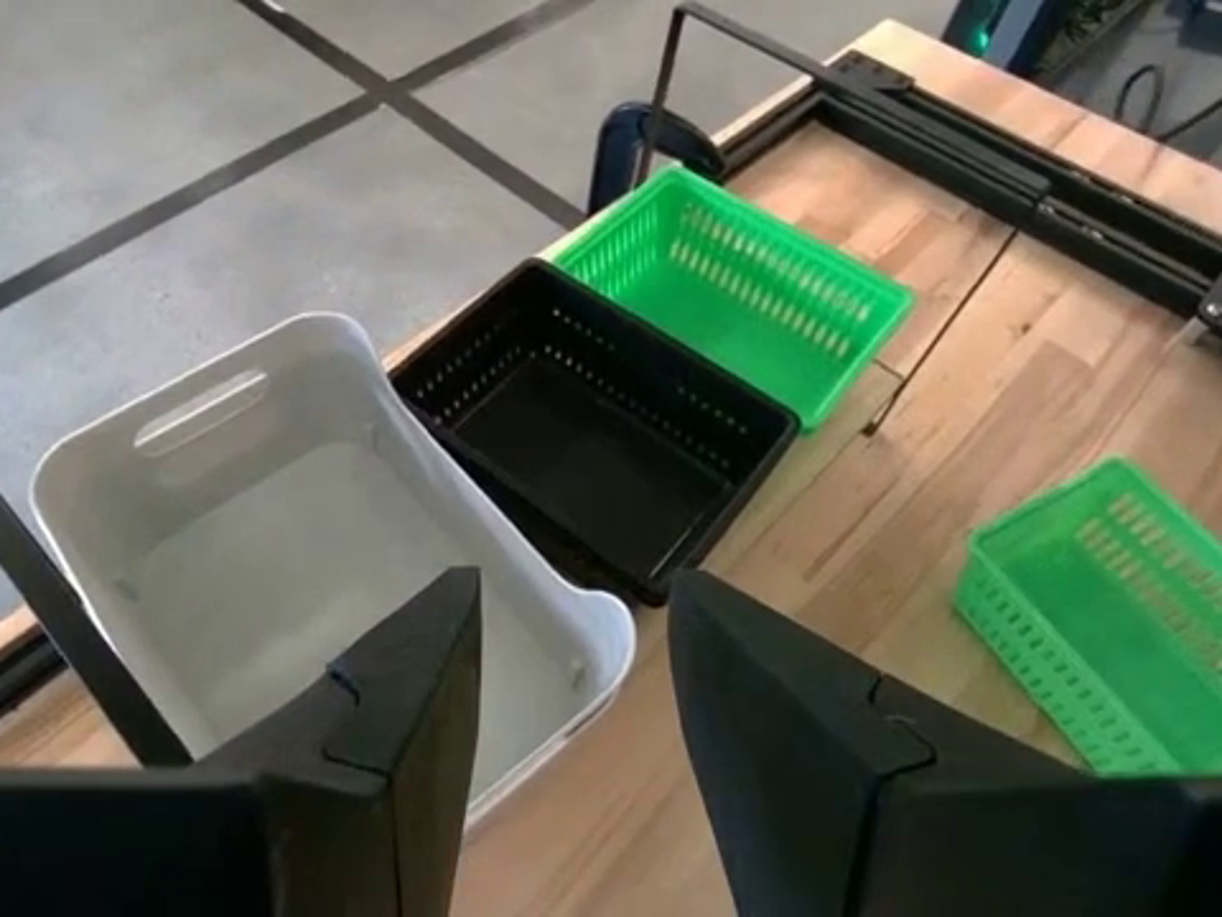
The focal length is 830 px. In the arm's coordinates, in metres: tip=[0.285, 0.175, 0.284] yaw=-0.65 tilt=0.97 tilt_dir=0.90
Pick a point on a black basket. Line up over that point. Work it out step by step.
Black basket: pixel (619, 444)
Going straight down, the gripper lands at: (524, 911)
Gap right in the picture ~ 0.055 m
Gap up in the picture ~ 0.235 m
Picture right, in the arm's axes = (cos(yaw), sin(yaw)) = (cos(-0.65), sin(-0.65)) = (0.796, -0.605)
Picture up, in the arm's axes = (-sin(yaw), cos(yaw)) = (0.605, 0.796)
Move = gap right * picture right + gap up * picture up = 0.055 * (0.796, -0.605) + 0.235 * (0.605, 0.796) = (0.186, 0.154) m
Goal = tip + move = (0.285, 0.175) + (0.186, 0.154) = (0.471, 0.329) m
Length of the move = sqrt(0.186**2 + 0.154**2) = 0.241 m
Lined up already (within 0.02 m)? 0.241 >= 0.02, so no
